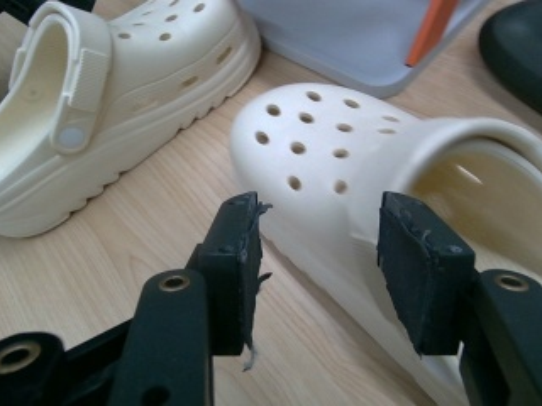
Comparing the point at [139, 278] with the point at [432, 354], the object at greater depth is the point at [139, 278].
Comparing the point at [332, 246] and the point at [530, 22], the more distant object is the point at [530, 22].
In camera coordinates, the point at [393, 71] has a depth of 10 inches.
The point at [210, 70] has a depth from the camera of 11 inches.
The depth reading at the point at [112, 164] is 11 inches.
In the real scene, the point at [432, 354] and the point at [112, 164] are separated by 10 inches, point to point.
